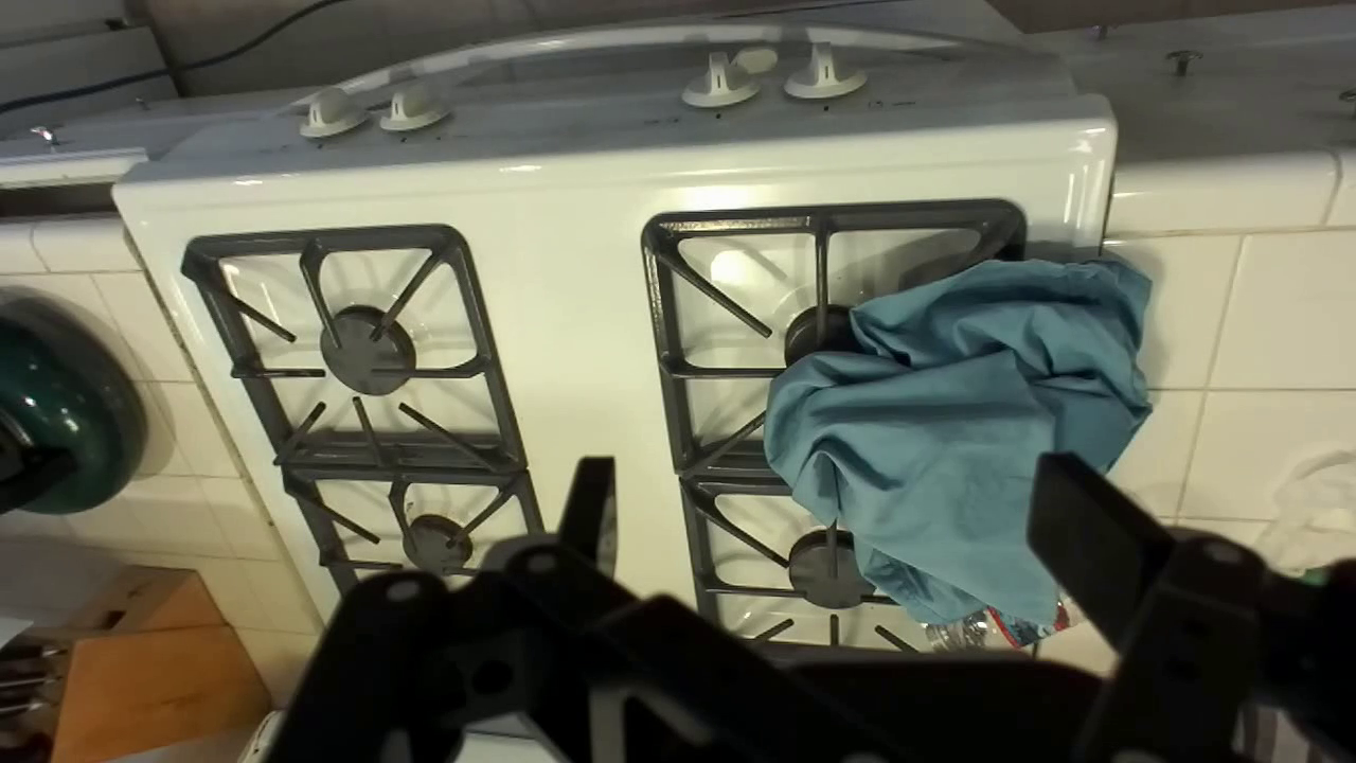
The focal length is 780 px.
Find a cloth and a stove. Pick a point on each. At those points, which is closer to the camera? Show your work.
Cloth: pixel (991, 377), depth ≈ 51.2 cm
Stove: pixel (492, 293), depth ≈ 62.1 cm
Compare the depths: 51.2 < 62.1
Answer: cloth
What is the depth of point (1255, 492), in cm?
56.7
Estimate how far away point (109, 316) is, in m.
0.702
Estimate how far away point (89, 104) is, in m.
0.900
